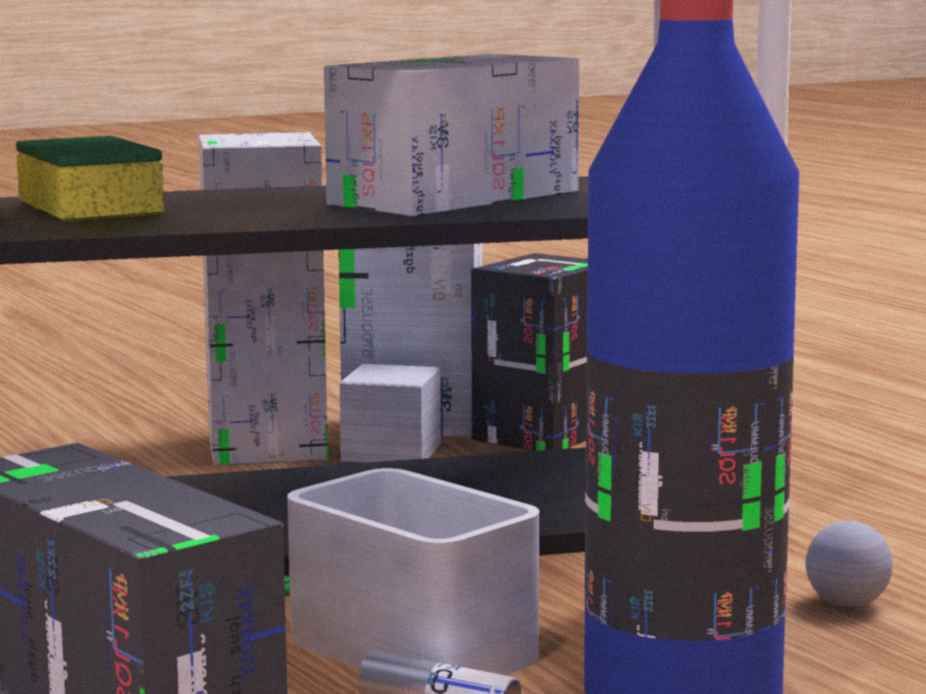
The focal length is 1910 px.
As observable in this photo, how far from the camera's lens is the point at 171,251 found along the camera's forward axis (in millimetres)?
954

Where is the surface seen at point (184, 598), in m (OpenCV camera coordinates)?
(-0.108, 0.098, 0.742)

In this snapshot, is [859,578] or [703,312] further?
[859,578]

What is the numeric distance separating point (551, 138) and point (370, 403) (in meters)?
0.227

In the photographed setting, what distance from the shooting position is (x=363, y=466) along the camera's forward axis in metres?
1.168

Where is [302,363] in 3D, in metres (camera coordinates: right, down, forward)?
(-0.102, 0.011, 1.208)

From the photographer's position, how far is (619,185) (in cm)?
77.4

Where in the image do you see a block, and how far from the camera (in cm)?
(390,413), 120.4 cm

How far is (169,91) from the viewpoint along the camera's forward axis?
11.312ft

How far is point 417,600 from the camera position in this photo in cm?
84.0

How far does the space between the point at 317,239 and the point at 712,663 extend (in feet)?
1.013

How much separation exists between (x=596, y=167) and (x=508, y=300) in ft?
1.457

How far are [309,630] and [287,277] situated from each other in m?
0.347

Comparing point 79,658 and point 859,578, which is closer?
point 79,658

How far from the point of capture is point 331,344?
1.567 m

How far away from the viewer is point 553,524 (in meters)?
1.052

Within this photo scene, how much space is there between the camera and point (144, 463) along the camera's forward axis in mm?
1220

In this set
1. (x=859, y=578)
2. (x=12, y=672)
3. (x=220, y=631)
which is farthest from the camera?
(x=859, y=578)
